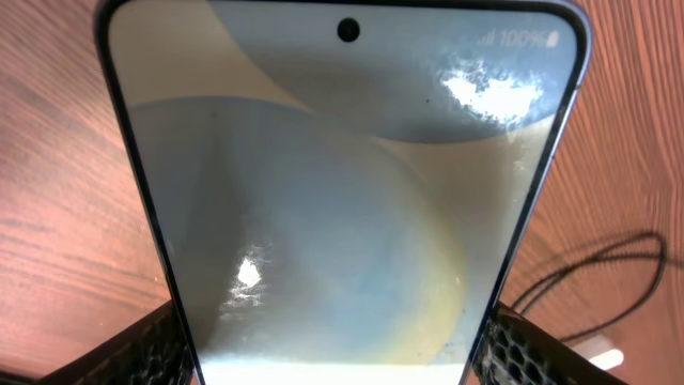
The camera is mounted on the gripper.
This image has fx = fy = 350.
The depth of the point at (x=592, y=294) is 39.6 centimetres.
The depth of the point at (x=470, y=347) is 8.8 centimetres.
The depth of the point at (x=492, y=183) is 6.7 centimetres.
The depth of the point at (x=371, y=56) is 5.6 centimetres.
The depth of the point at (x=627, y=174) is 28.4 centimetres.
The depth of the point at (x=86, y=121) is 19.8 centimetres.
